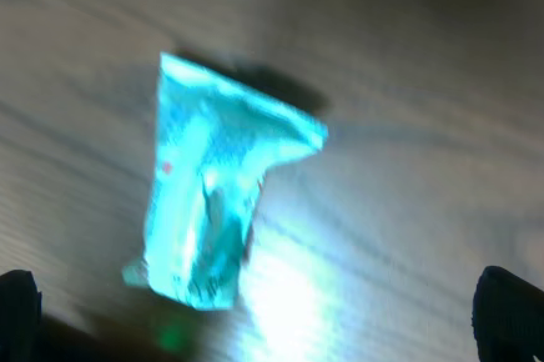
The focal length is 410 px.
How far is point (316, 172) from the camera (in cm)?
20.9
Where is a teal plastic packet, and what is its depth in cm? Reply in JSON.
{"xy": [233, 132], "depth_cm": 17.7}
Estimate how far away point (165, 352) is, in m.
0.25
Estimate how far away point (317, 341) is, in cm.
22.7
